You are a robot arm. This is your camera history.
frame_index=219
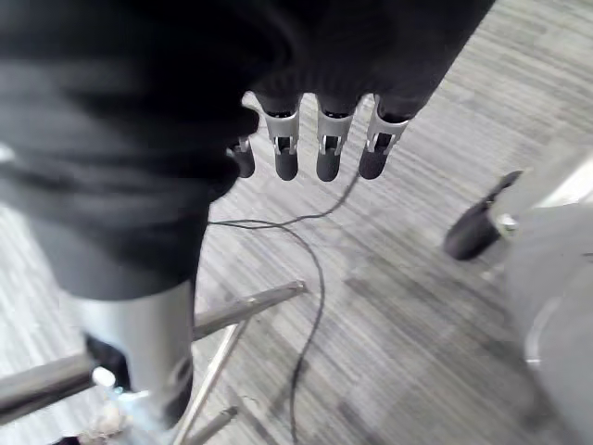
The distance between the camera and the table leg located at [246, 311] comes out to 45 cm.
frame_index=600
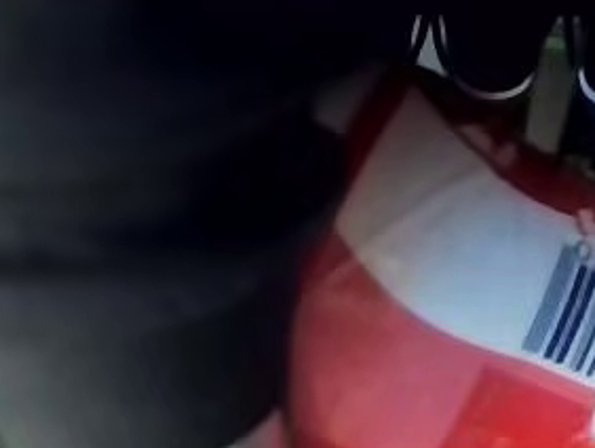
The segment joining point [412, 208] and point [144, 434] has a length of 4 cm.
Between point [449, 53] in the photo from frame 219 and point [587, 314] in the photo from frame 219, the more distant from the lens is point [587, 314] in the photo from frame 219.
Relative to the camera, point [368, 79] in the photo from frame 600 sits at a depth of 9 cm.
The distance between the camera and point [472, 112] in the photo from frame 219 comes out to 51 cm.
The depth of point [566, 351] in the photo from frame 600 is 8 cm.
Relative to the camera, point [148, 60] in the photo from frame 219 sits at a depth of 4 cm.
